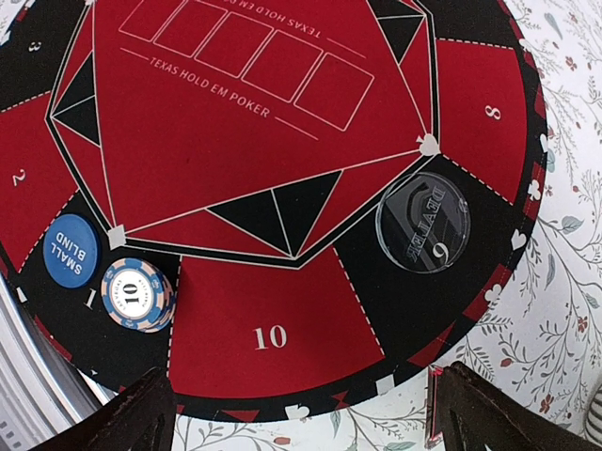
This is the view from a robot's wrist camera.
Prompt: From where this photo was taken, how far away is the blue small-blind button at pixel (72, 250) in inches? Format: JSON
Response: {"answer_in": 6.6}

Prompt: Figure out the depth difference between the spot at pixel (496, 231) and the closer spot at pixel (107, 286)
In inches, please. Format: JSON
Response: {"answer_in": 1.4}

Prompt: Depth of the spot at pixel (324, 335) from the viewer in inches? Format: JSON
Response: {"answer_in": 7.0}

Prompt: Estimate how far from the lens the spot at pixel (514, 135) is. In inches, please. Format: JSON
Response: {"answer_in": 7.6}

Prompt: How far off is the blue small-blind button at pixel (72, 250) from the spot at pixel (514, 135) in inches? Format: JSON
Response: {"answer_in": 12.3}

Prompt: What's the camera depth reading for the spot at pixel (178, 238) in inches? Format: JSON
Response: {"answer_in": 7.0}

